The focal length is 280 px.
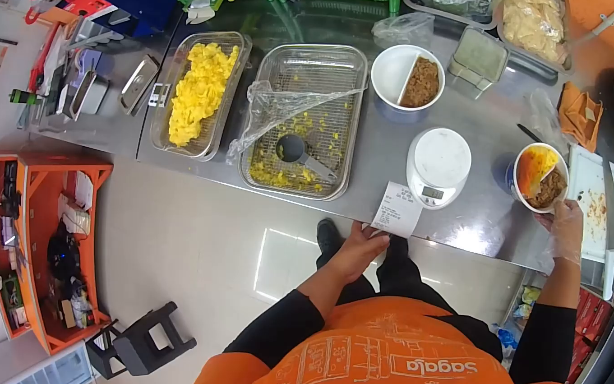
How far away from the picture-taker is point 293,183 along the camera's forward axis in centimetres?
52.7

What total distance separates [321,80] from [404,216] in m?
0.320

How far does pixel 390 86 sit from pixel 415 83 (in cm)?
4.7

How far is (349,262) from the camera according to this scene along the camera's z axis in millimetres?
491

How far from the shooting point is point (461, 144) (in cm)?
44.0

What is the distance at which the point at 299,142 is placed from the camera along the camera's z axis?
1.651 feet

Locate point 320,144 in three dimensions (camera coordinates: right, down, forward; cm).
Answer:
(2.5, -9.3, 54.1)

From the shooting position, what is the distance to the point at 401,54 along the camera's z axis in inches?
17.73

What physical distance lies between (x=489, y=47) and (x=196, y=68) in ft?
2.084

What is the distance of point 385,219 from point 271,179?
0.234 m

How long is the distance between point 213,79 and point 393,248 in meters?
0.984

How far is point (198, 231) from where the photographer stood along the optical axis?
1.479m

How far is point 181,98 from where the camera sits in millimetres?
589

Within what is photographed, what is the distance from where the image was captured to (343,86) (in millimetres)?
524

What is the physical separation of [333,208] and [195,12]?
0.620 m

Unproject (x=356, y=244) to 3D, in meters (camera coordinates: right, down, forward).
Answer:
(0.093, 0.098, 0.508)

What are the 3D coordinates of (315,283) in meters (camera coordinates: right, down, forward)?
(0.013, 0.166, 0.488)

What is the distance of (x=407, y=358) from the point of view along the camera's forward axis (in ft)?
0.777
